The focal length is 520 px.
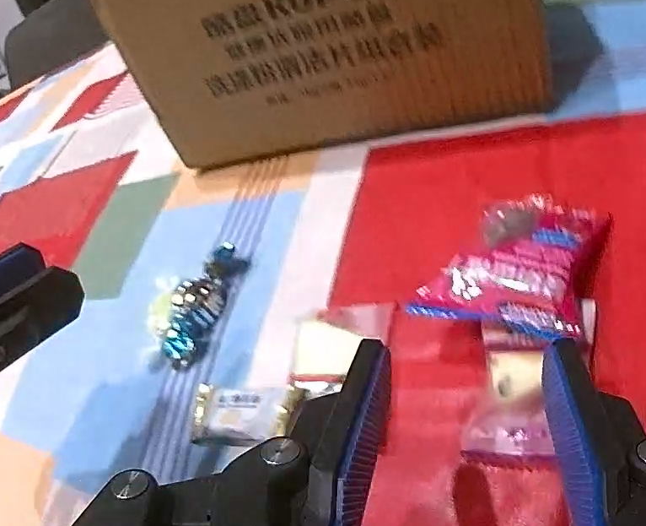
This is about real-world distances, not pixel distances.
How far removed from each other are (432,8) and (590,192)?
110 millimetres

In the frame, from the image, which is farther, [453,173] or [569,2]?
[569,2]

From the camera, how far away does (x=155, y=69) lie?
275mm

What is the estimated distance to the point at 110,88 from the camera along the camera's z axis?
573 mm

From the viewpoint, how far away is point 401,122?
0.880 feet

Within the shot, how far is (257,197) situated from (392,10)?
0.129m

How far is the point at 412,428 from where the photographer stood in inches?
6.83

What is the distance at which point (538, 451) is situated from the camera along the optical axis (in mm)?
142

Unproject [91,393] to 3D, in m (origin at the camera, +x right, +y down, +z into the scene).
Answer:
(-0.127, 0.070, 0.254)

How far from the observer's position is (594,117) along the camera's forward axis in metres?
0.228

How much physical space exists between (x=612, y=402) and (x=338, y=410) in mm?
52

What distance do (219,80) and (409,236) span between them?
0.452 feet

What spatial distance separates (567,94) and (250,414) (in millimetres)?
224

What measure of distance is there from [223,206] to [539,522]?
236mm

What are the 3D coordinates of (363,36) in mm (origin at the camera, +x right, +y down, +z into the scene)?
(16, -107, 232)

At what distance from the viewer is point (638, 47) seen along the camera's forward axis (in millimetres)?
249

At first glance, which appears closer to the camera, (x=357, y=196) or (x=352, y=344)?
(x=352, y=344)

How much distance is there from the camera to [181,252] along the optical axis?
294 millimetres

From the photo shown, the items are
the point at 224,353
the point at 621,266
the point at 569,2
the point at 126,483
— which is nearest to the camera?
the point at 126,483

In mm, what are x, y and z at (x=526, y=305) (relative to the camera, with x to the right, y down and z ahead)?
(64, 14, 156)

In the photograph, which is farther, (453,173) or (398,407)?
(453,173)

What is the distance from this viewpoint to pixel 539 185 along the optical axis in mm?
216

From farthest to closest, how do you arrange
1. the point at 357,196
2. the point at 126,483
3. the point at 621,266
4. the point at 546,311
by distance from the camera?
the point at 357,196
the point at 621,266
the point at 546,311
the point at 126,483
